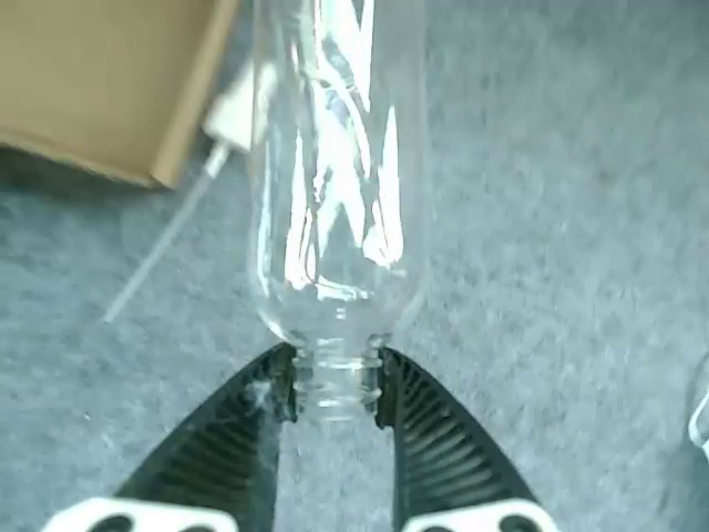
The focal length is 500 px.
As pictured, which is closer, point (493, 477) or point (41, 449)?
point (493, 477)

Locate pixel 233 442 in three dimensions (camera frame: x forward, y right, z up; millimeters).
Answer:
(93, -25, -32)

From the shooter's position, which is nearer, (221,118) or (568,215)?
(221,118)

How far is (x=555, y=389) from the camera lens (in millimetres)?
276

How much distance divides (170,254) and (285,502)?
135mm

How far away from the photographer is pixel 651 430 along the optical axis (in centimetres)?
29.1

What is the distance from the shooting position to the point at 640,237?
280 millimetres

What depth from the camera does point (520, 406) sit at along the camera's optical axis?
0.272m

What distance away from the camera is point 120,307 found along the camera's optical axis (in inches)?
8.94

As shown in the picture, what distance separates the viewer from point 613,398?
0.931 feet

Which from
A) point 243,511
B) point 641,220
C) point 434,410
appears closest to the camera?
point 243,511

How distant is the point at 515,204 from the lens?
26.4 centimetres

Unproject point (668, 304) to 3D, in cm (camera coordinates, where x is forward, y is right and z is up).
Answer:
(28.7, 17.2, -2.1)

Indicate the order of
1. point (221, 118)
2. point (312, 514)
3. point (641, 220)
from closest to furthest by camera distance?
point (221, 118), point (312, 514), point (641, 220)

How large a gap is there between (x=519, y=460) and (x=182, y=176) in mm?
228

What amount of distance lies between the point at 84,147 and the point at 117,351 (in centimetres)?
9.2

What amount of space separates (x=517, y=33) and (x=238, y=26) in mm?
141

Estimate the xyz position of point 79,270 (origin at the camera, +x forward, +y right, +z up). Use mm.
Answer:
(223, -128, -2)

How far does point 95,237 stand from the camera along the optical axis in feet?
0.733

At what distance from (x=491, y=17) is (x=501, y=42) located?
14mm

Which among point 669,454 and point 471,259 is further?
point 669,454

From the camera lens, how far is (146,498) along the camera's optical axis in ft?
0.256

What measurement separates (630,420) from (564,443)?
43 millimetres
